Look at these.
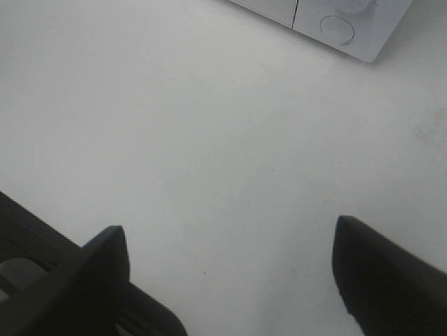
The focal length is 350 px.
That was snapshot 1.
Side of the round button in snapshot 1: right.
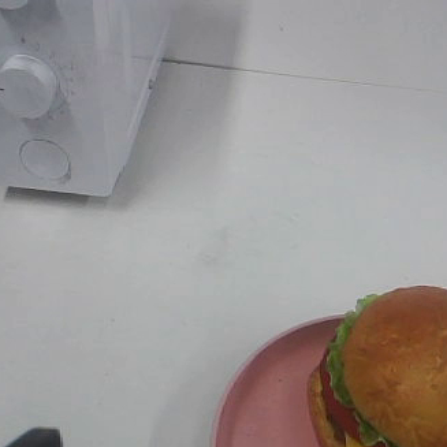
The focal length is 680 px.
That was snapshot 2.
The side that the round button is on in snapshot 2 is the left.
